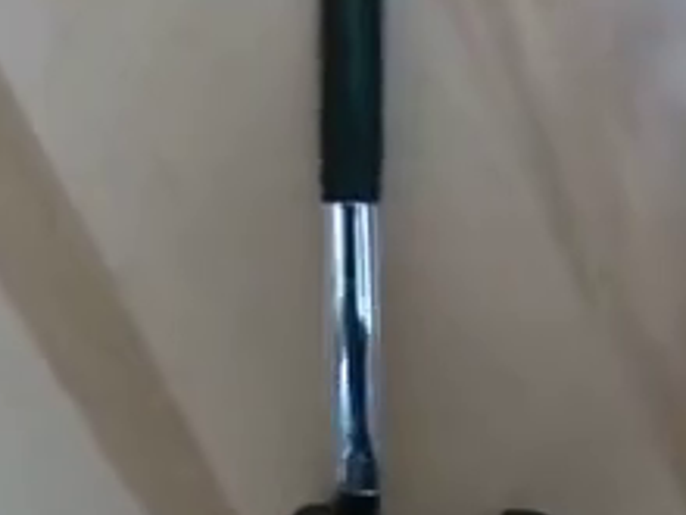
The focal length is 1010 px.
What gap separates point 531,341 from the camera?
0.320ft

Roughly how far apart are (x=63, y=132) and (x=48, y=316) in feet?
0.06

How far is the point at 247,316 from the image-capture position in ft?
0.32

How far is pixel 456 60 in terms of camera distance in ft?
0.32

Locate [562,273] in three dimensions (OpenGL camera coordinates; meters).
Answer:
(0.021, -0.002, -0.097)

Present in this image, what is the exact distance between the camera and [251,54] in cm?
9.7

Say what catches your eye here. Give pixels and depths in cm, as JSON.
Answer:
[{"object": "paintbrush", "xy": [353, 154], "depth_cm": 9.6}]

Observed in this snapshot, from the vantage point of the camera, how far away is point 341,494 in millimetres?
99

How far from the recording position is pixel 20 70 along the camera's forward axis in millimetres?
98

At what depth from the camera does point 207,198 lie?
0.10 m

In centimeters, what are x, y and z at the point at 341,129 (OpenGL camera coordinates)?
(0.0, 1.2, -9.6)

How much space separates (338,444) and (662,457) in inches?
1.25

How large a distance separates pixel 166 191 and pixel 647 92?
0.05 m

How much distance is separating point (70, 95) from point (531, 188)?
45 millimetres

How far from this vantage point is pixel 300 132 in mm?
97
